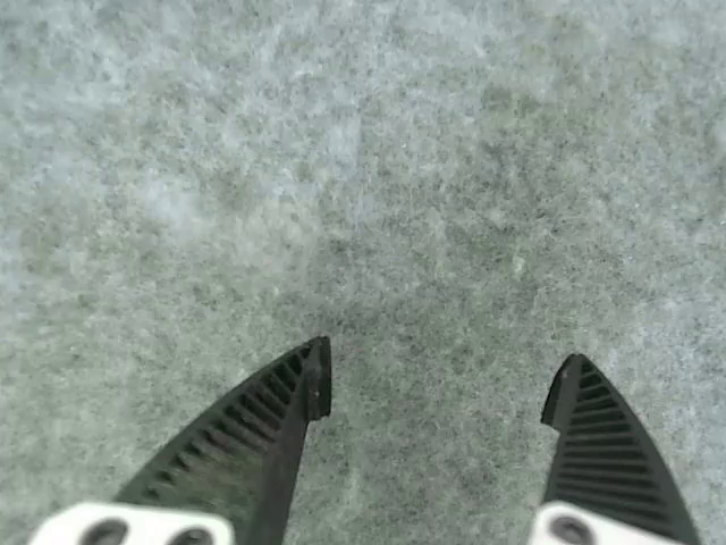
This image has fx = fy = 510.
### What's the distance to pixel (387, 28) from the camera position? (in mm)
170

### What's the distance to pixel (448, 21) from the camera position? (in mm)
173

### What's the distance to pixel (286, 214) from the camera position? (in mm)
165

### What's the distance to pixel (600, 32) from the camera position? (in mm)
182

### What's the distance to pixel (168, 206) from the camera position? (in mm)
161

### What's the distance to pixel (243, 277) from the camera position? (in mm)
164

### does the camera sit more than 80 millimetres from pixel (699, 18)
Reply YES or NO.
YES

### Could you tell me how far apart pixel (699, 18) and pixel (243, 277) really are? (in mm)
188

